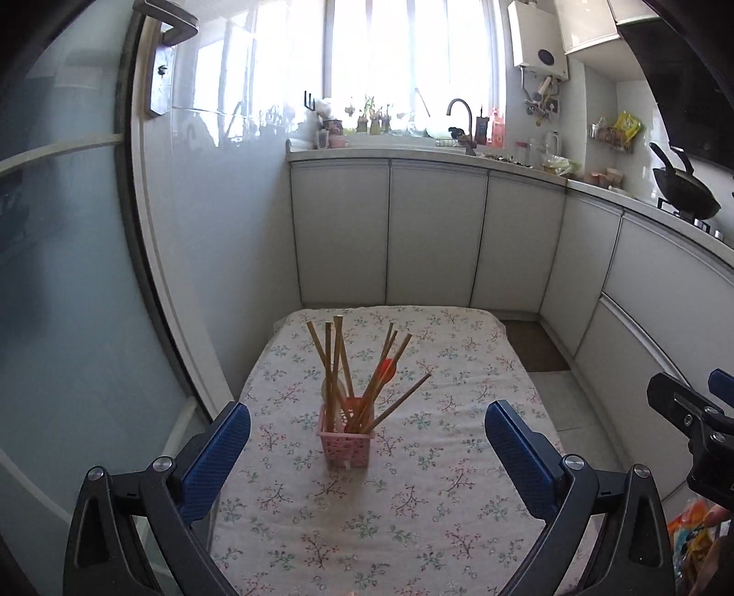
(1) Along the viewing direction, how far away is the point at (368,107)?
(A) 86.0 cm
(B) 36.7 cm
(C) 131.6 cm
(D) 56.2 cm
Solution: C
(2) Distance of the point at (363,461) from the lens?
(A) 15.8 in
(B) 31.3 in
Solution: A
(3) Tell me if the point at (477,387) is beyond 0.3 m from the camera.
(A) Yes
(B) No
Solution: A
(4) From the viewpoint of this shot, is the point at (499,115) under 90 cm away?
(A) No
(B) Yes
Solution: A
